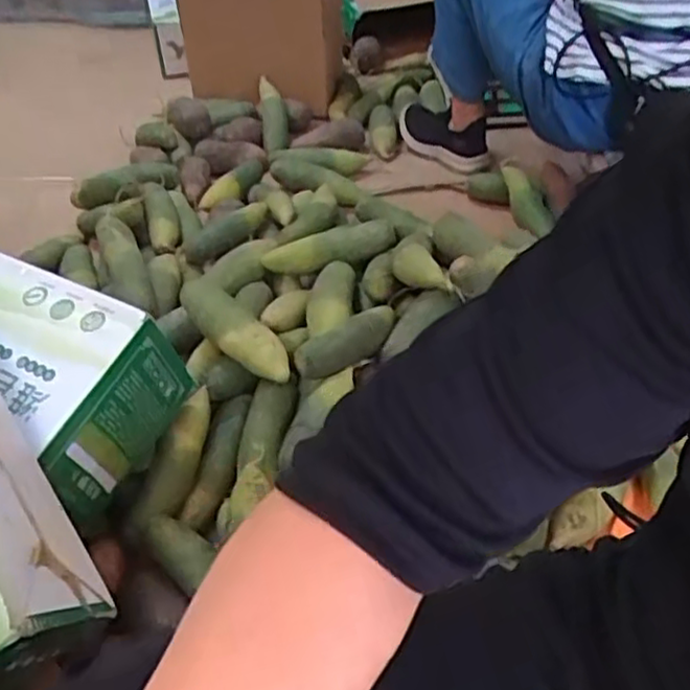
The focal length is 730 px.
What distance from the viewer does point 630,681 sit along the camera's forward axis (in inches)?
14.44

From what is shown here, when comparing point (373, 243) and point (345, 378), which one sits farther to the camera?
point (373, 243)

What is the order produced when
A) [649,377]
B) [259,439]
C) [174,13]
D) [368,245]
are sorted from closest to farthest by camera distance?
[649,377] < [259,439] < [368,245] < [174,13]

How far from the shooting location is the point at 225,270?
109.4 cm

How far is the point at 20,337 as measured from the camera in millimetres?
782

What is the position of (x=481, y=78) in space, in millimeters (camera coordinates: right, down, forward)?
(278, -542, 1481)

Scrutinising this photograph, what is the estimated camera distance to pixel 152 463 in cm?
87.0

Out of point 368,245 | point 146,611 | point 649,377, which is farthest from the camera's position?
point 368,245

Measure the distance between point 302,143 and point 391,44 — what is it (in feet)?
1.715

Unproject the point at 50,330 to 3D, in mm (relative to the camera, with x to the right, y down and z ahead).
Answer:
(-315, -15, 779)

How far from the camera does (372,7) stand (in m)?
1.911

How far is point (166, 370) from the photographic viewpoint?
2.694 ft

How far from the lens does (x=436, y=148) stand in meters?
1.544

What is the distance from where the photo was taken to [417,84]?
1.834 metres

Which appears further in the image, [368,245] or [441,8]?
[441,8]

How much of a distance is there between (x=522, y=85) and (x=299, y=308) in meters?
0.512

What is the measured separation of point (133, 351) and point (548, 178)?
2.631 feet

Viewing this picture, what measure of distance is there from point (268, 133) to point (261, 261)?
56.3 centimetres

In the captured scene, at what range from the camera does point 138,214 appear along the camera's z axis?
1268 millimetres

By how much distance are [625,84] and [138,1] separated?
162.8 centimetres

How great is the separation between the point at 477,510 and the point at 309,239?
895 mm

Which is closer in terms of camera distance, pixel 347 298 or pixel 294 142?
pixel 347 298

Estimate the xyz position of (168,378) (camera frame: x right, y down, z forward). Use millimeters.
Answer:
(-200, 39, 827)
